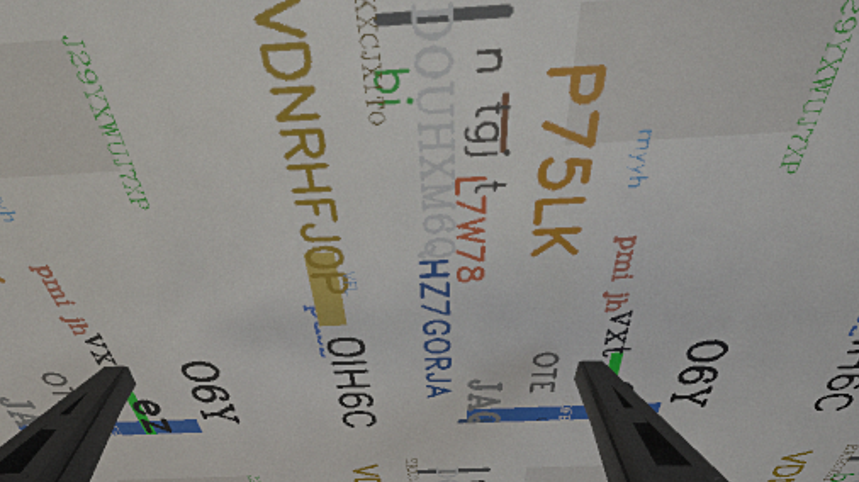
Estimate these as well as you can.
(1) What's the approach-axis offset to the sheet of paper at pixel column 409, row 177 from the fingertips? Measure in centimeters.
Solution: 1.0cm
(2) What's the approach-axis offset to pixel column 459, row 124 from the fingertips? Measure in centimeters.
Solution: 1.0cm
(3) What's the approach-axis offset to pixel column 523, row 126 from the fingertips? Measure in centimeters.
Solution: 1.0cm
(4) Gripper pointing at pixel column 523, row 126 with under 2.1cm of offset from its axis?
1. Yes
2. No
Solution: 2
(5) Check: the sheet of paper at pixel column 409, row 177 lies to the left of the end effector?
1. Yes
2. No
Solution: 2
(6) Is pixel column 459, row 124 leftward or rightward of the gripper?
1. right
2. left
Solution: 1
